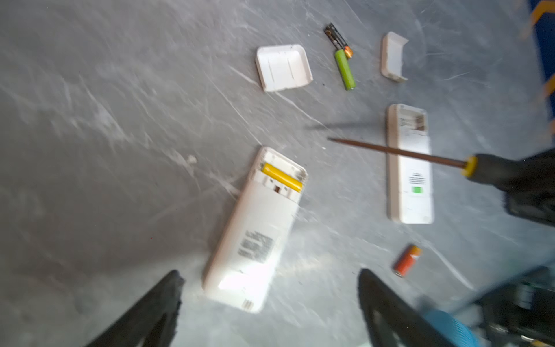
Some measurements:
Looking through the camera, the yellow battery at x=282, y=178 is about 18 centimeters away.
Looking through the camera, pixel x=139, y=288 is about 15 centimeters away.
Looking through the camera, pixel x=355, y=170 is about 23 centimeters away.
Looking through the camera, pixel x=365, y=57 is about 25 centimeters away.
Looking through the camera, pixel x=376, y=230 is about 23 centimeters away.
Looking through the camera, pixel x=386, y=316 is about 8 centimeters away.
